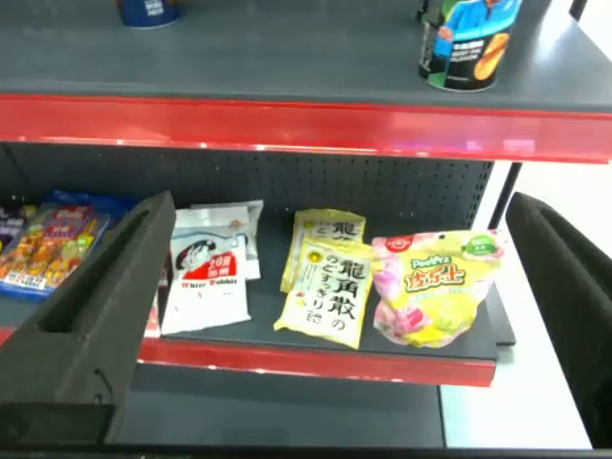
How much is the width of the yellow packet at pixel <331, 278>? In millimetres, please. 122 millimetres.
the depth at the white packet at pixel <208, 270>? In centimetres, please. 70.3 centimetres.
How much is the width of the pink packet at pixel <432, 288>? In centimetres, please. 15.2 centimetres.
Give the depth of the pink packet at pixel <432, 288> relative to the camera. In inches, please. 22.9 inches.
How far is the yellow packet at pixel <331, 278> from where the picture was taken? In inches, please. 27.9 inches.
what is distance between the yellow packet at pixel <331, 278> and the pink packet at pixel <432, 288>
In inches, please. 7.1 inches.
